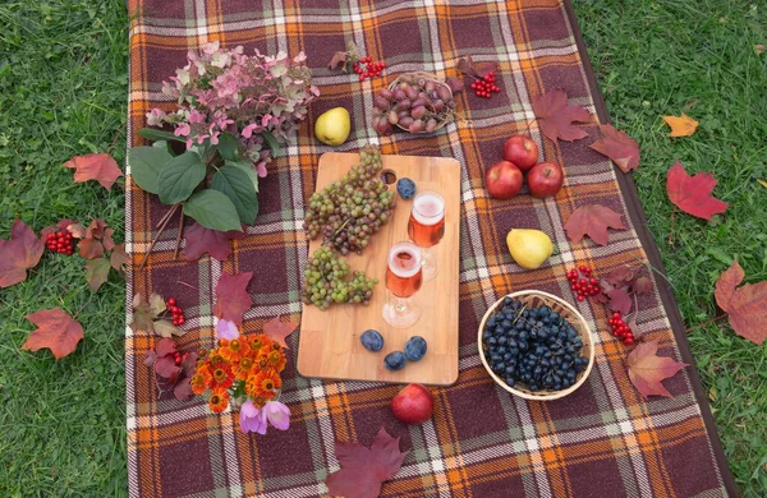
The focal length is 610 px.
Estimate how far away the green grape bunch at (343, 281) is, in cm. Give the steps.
Endpoints: (302, 280), (376, 280)
Actual span ≈ 20.3 cm
Span in pixels = 376 − 302 = 74 px
Distance = focal length × actual span / span in pixels = 610 × 20.3 / 74 = 167.3 cm
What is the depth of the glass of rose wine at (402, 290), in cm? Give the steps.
Endpoints: (406, 242), (399, 328)
Actual span ≈ 23.8 cm
Span in pixels = √((406 − 399)² + (328 − 242)²) = 86 px
Distance = focal length × actual span / span in pixels = 610 × 23.8 / 86 = 168.8 cm
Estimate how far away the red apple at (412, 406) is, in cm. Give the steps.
Endpoints: (390, 404), (433, 404)
Actual span ≈ 11.2 cm
Span in pixels = 433 − 390 = 43 px
Distance = focal length × actual span / span in pixels = 610 × 11.2 / 43 = 158.9 cm
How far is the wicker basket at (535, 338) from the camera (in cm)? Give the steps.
Endpoints: (477, 345), (595, 345)
Actual span ≈ 30.8 cm
Span in pixels = 595 − 477 = 118 px
Distance = focal length × actual span / span in pixels = 610 × 30.8 / 118 = 159.2 cm
